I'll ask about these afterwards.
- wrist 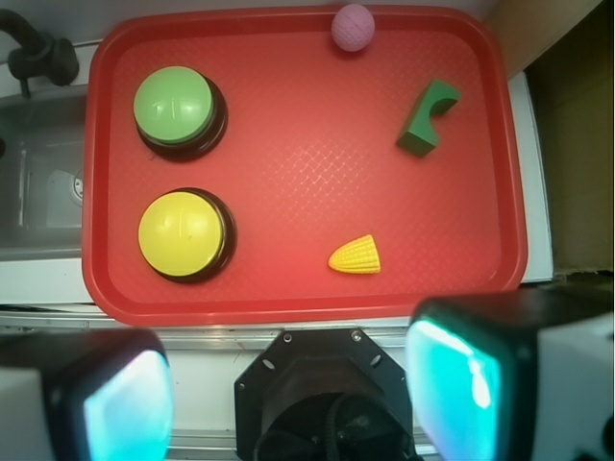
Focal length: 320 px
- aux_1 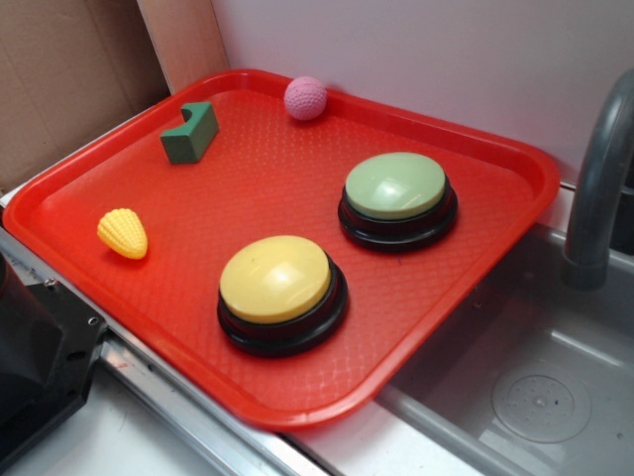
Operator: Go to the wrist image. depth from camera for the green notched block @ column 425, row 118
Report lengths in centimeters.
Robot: 28.0
